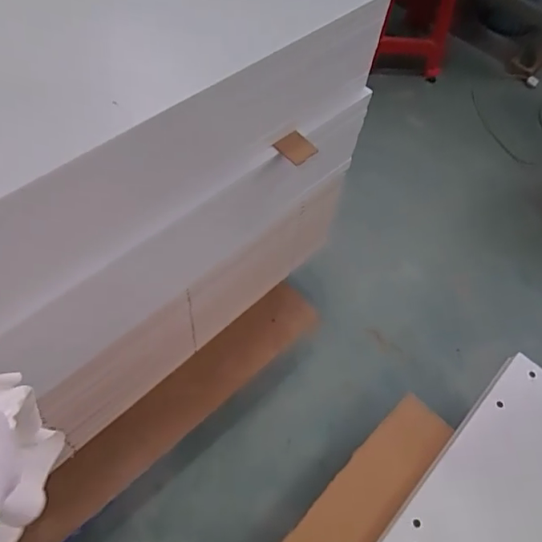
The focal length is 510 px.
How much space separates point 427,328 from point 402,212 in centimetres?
36.6

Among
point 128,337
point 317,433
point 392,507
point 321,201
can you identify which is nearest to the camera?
point 128,337

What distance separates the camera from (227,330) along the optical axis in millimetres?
1242

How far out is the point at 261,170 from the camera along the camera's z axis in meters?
0.862

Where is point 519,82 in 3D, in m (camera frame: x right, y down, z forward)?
(1.055, -0.799, 2.168)

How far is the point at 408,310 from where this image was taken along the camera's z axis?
1.460 m

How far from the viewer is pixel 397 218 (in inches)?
61.10

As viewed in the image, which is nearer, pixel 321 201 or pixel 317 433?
pixel 321 201

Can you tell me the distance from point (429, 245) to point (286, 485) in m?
0.814

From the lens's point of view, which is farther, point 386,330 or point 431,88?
point 431,88

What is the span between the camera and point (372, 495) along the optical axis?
1.035 m

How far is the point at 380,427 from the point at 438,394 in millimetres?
306

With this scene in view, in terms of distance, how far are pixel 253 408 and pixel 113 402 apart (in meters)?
0.402

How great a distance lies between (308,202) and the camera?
113.8 centimetres

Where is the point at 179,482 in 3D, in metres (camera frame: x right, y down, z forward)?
(-0.213, 0.496, 1.196)

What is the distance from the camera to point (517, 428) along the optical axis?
43.02 inches

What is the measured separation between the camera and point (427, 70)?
2068 mm

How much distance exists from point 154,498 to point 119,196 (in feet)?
2.705

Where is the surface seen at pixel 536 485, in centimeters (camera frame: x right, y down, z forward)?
(54.3, 43.8, 104.1)

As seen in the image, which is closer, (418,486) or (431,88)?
(418,486)

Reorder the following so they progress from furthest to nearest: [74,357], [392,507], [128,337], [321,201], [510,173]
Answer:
[510,173] → [321,201] → [392,507] → [128,337] → [74,357]

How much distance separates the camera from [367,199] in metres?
1.532

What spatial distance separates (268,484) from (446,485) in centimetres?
40.1
